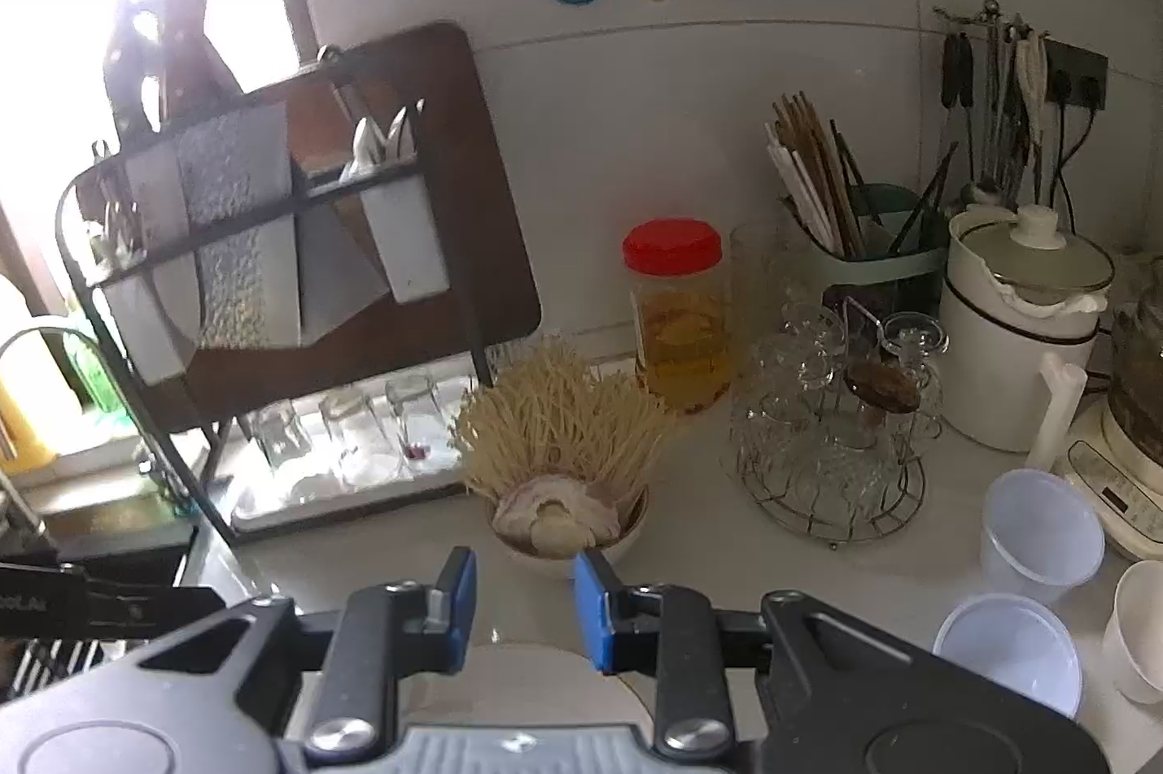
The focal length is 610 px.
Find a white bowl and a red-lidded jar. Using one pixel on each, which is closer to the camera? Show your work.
White bowl: at (554, 568), depth ≈ 39.1 cm
Red-lidded jar: at (672, 257), depth ≈ 50.1 cm
Comparison: 39.1 < 50.1
Closer: white bowl
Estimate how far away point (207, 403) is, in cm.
53.7
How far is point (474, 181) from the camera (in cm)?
48.3
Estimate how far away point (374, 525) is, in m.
0.53
